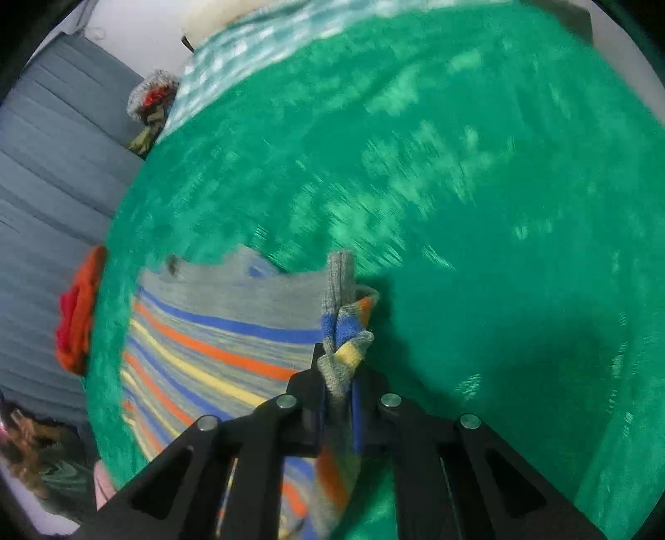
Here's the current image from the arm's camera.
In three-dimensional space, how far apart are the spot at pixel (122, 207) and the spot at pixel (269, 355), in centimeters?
Around 130.0 cm
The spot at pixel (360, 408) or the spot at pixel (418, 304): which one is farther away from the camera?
The spot at pixel (418, 304)
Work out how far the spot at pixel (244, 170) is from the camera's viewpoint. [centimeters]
Around 28.5 cm
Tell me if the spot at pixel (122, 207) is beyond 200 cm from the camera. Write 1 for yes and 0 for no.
0
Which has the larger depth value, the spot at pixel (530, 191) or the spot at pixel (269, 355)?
The spot at pixel (269, 355)
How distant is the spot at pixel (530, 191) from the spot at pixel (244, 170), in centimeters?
Around 30.1 cm
